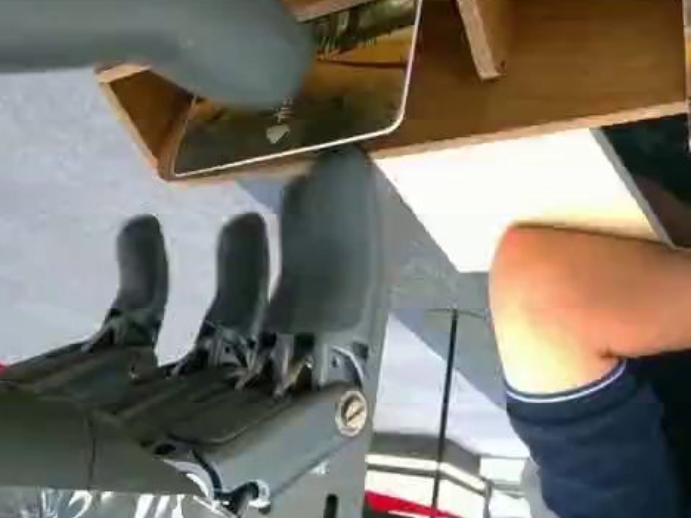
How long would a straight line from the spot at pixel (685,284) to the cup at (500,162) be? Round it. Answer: not visible
How far would I have to move to get from the spot at pixel (591,278) to the spot at pixel (617,439) in a straight line? Round it. Answer: 10 centimetres
How far off is the forearm at (660,300) from whoever took this picture? Round it. Answer: 39 centimetres
